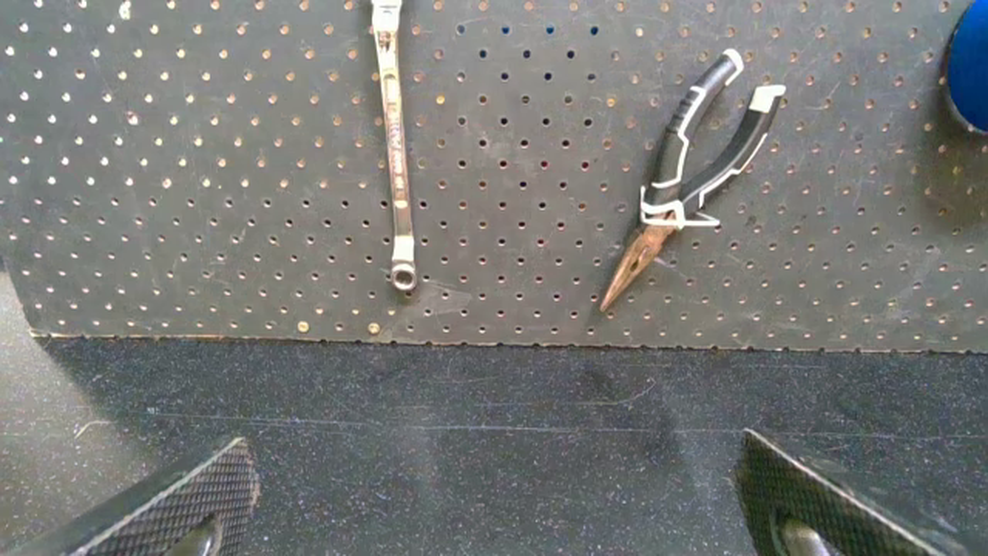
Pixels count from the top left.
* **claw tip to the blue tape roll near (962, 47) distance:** 36.6 centimeters.
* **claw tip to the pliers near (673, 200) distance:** 25.6 centimeters.
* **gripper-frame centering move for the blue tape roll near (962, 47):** 25.3 centimeters right, 6.6 centimeters up.
